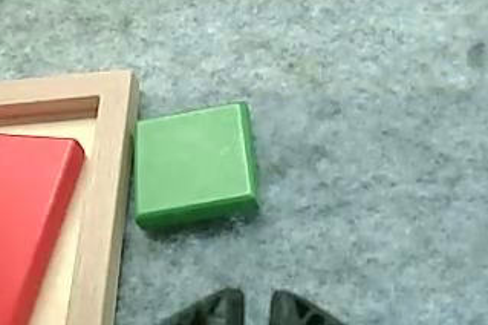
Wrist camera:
Input: Could you tell me whether the green square would fit into a gap 0.015 metres wide? Answer yes or no.
Output: no
Input: Find the depth of the green square. Report lengths in m. Roughly is fine. Number only.
Output: 0.20
